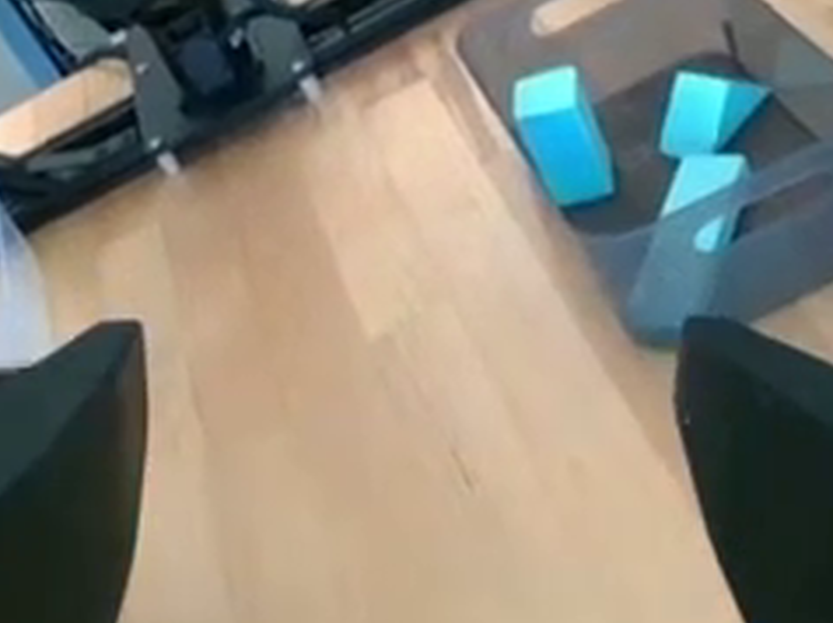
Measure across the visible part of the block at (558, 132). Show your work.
Actual size ≈ 6.5 cm
Edges: (536, 76), (585, 200)
Size in pixels = √((585 - 536)² + (200 - 76)²) = 133 px
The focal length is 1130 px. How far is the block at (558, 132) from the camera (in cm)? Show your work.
Depth = focal length · actual size / size in pixels = 1130 · 6.5 / 133 = 55.2 cm
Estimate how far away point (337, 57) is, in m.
0.748
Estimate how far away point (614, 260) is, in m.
0.435
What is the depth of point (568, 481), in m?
0.450
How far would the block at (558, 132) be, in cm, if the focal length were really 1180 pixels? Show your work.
Depth = focal length · actual size / size in pixels = 1180 · 6.5 / 133 = 57.7 cm
